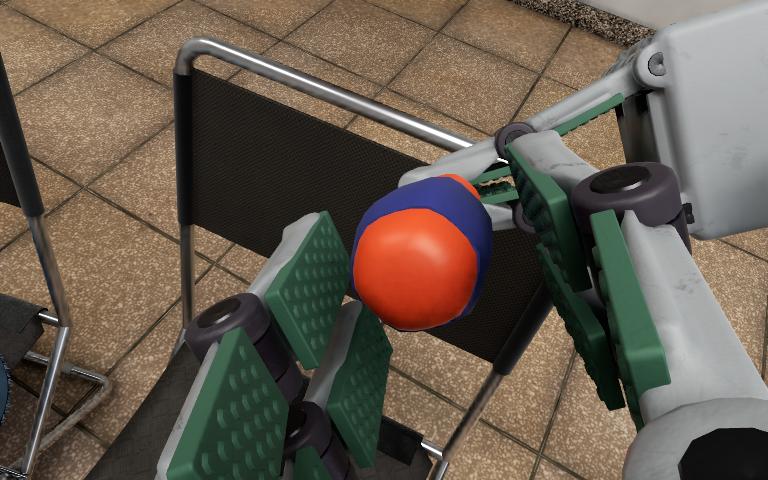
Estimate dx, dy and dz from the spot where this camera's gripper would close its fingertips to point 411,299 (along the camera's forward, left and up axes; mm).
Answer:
(-45, 11, 2)

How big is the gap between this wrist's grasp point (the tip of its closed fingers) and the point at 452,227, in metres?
0.045

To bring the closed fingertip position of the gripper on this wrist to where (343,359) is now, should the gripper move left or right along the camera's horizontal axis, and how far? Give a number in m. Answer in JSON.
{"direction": "left", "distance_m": 0.026}

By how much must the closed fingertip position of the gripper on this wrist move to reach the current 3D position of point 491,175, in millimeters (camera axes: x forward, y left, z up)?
(69, -27, 37)

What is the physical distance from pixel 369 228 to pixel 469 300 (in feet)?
0.072

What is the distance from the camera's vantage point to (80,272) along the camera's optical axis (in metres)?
1.086

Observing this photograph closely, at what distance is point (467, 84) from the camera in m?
1.642

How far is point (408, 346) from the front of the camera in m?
1.074

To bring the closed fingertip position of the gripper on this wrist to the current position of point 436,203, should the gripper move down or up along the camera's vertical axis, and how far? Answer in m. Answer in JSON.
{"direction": "up", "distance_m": 0.018}

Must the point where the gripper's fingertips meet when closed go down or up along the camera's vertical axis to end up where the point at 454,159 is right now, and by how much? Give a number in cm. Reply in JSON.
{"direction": "up", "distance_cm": 4.4}

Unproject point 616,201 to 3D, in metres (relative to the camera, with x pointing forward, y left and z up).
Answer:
(0.075, -0.035, 0.006)

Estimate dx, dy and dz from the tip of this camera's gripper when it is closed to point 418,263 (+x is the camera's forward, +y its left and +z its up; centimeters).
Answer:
(-4.6, 1.0, 0.8)

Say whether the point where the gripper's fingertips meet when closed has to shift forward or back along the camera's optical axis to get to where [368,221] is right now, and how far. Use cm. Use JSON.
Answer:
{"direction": "back", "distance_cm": 3.8}

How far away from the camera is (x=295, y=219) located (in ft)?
1.810

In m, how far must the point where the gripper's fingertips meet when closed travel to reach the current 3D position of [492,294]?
0.392

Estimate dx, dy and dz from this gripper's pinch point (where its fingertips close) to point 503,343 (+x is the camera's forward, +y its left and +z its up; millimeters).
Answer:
(407, -113, -99)

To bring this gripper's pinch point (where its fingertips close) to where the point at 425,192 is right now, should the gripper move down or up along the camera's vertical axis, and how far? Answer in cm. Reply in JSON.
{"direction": "up", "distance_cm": 2.0}

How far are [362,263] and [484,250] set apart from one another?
0.022 meters

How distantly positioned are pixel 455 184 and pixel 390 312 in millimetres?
40

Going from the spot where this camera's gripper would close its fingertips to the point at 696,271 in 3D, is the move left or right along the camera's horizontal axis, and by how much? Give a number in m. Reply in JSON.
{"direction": "right", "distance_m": 0.024}
